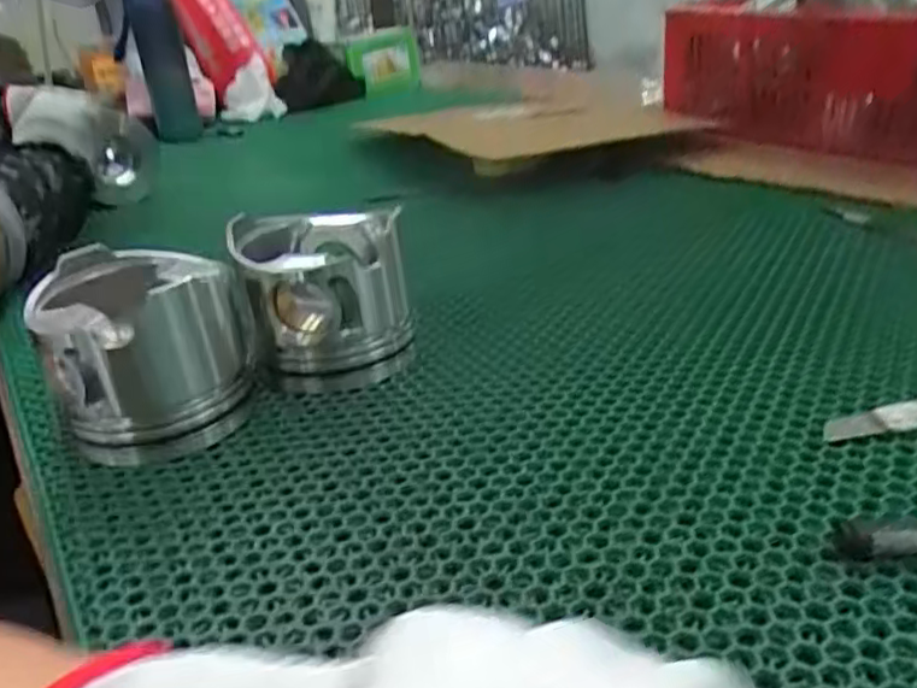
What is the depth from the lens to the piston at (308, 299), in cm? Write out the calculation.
Edge pixels: (227, 251), (401, 251)
Physical size across the view: about 11.6 cm
Size in the image = 401 - 227 = 174 px
Focal length: about 790 px
Distance from the camera = focal length * physical size / size in the image = 790 * 11.6 / 174 = 52.7 cm
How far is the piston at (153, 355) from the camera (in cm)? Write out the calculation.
Edge pixels: (24, 323), (252, 323)
Physical size across the view: about 13.7 cm
Size in the image = 252 - 24 = 228 px
Distance from the camera = focal length * physical size / size in the image = 790 * 13.7 / 228 = 47.5 cm
